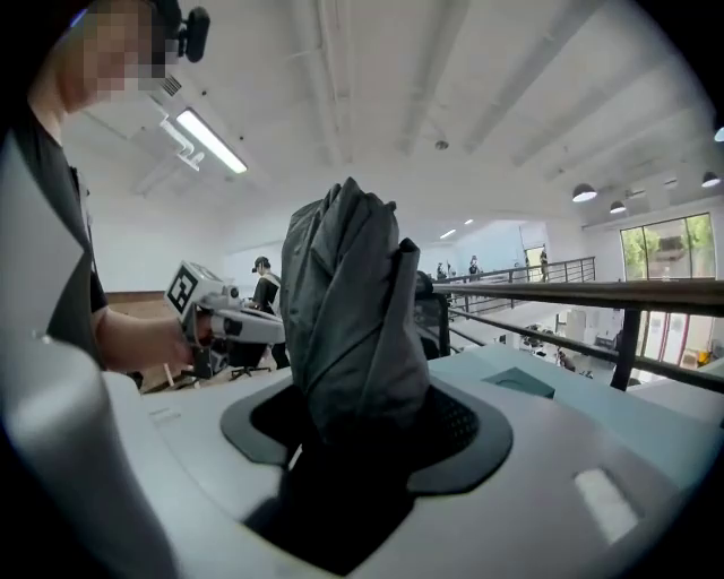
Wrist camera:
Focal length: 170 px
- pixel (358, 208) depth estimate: 0.1 metres
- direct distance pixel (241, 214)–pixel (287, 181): 1.2 metres
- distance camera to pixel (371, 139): 2.5 metres
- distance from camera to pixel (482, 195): 3.0 metres
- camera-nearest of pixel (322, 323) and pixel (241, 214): pixel (322, 323)
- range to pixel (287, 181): 2.9 metres
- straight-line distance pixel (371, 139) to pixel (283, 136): 1.5 metres
